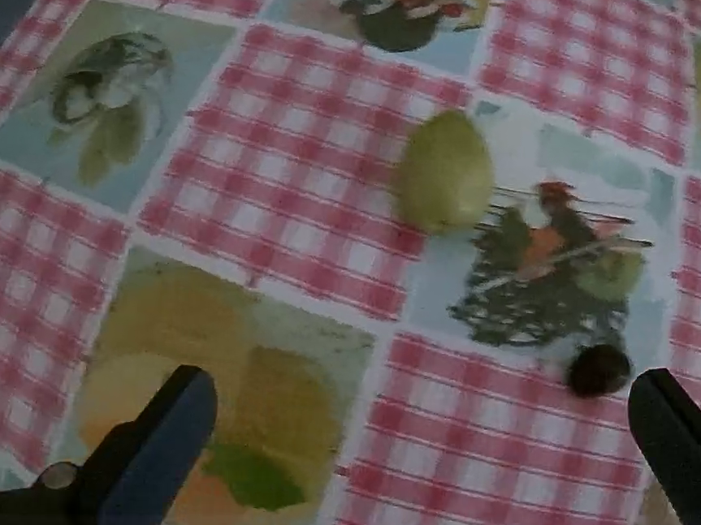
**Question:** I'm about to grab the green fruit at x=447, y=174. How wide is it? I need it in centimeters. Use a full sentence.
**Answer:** From the image, the width of the green fruit at x=447, y=174 is estimated at 3.7 cm.

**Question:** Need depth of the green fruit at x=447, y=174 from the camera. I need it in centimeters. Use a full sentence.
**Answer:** The camera is separated from the green fruit at x=447, y=174 by 18.9 cm.

